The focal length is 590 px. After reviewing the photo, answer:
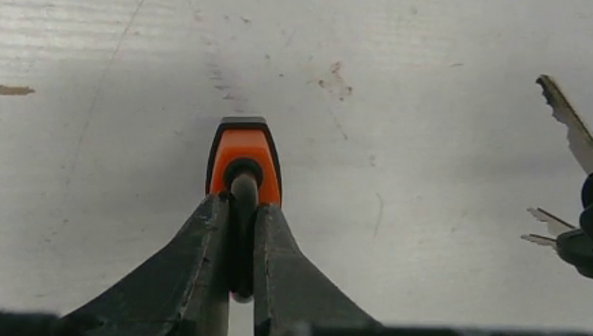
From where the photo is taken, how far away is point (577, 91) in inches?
11.60

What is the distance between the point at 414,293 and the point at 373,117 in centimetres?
8.5

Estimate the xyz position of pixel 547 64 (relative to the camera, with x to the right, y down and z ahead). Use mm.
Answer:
(120, -50, 286)

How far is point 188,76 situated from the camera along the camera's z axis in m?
0.227

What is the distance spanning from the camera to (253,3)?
0.232 meters

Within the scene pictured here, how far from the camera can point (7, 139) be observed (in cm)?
20.8

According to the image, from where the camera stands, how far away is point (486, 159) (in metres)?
0.281

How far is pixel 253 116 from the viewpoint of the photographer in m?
0.239

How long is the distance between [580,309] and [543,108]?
0.109m

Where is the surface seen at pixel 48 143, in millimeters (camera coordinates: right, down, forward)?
(-92, -9, 213)

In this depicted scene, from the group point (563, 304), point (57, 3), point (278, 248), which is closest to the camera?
point (278, 248)

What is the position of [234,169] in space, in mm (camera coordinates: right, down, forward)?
(-17, 0, 163)

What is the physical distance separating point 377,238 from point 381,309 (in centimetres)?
3.4

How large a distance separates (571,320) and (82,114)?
0.862 feet

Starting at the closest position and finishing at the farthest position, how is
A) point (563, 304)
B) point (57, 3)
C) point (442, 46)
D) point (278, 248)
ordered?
point (278, 248) < point (57, 3) < point (442, 46) < point (563, 304)

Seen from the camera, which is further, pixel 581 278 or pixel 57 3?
pixel 581 278

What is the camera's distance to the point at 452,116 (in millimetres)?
272

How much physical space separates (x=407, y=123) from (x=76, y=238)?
14.7 cm

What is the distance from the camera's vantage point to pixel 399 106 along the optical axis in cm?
26.2

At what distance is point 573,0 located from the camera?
28.6 centimetres

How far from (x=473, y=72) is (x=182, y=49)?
5.27 inches

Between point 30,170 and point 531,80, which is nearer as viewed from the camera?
point 30,170

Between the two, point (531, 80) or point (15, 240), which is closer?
point (15, 240)
